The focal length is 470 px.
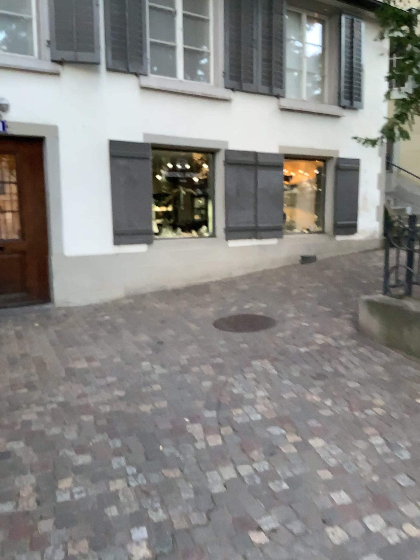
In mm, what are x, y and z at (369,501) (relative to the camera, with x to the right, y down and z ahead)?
(811, 1147, 2381)

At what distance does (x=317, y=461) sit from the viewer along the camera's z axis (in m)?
2.72

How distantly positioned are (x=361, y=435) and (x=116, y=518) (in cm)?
163

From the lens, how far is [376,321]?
4582 millimetres

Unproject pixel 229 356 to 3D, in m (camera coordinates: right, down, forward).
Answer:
(0.19, 0.77, 4.41)

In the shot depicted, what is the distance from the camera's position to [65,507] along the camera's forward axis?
2.28 metres

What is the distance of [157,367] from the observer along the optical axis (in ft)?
13.6

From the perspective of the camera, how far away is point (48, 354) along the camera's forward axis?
456 centimetres

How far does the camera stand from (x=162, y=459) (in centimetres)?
272

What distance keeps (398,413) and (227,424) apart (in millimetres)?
1216

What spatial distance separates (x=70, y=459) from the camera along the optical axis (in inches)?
106

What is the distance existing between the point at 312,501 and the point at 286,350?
88.0 inches

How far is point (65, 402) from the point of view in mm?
3467

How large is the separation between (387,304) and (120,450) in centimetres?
287

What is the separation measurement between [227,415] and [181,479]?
787 mm

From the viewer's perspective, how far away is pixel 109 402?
346cm

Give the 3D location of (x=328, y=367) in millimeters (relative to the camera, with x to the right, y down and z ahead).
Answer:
(1037, 816, 4109)
